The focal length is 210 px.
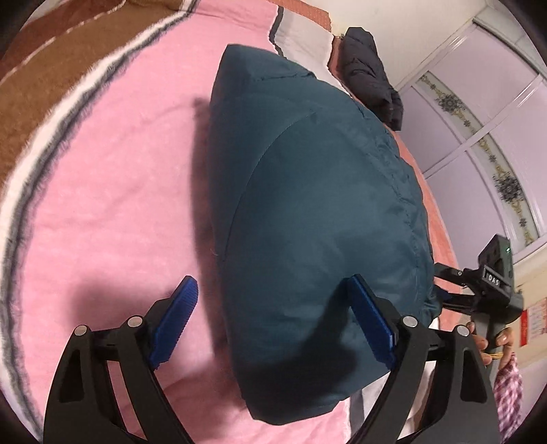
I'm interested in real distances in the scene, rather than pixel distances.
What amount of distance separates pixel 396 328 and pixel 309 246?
0.059m

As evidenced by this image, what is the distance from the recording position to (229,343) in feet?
0.365

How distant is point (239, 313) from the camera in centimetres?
10.8

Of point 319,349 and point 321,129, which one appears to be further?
point 321,129

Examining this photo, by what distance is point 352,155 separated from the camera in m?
0.128

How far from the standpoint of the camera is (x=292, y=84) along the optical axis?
14.5 cm

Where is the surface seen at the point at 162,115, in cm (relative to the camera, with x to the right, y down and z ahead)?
(-12.1, -12.1, 18.9)

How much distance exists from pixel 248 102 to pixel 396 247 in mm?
145

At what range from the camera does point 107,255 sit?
0.117 metres

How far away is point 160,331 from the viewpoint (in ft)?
0.212

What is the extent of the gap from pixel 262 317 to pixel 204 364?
7.2cm

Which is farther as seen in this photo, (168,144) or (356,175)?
(168,144)

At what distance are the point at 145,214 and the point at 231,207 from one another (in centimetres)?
7.8

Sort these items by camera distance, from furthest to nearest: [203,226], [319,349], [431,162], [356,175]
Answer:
[431,162] → [203,226] → [356,175] → [319,349]

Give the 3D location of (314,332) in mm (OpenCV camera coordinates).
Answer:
(22, 57, 98)

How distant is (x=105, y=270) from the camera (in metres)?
0.112

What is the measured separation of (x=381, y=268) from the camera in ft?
0.379

